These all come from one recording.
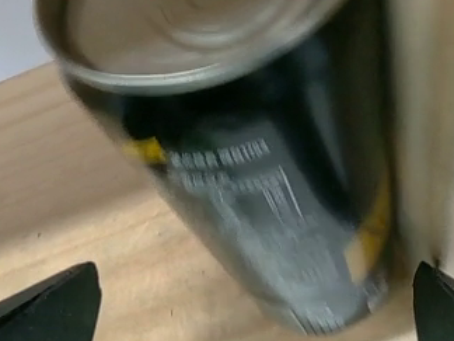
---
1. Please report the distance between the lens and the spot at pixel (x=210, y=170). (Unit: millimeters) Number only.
94
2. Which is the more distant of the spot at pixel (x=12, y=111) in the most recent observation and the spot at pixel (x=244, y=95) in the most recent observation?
spot at pixel (x=12, y=111) in the most recent observation
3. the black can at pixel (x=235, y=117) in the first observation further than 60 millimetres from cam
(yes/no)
yes
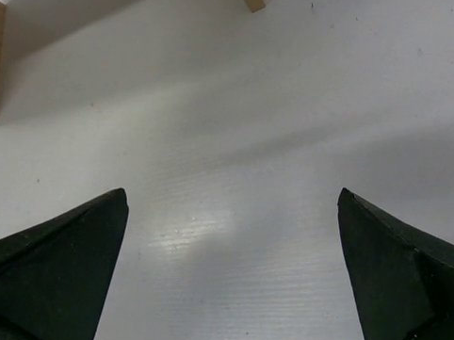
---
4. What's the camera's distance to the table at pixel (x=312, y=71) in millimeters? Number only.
305
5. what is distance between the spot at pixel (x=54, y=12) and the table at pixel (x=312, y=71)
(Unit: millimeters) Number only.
376
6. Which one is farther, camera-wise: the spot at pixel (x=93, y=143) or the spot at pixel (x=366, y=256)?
spot at pixel (x=93, y=143)
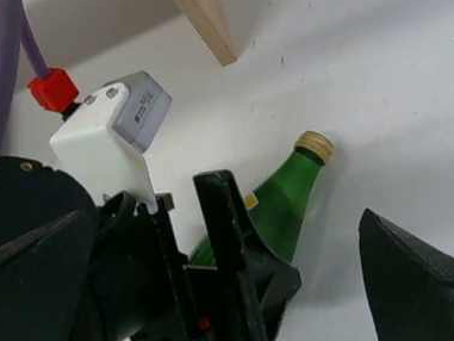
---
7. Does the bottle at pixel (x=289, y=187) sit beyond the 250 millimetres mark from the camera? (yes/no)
yes
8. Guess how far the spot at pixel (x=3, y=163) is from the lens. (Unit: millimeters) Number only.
167
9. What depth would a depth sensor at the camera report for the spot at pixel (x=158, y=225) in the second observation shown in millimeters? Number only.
339
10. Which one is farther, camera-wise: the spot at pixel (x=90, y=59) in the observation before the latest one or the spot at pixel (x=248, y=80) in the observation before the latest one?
spot at pixel (x=90, y=59) in the observation before the latest one
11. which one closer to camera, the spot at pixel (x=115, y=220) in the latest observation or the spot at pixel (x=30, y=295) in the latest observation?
spot at pixel (x=30, y=295) in the latest observation
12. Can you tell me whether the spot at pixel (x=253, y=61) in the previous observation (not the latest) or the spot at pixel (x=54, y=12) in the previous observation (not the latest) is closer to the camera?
spot at pixel (x=253, y=61) in the previous observation (not the latest)
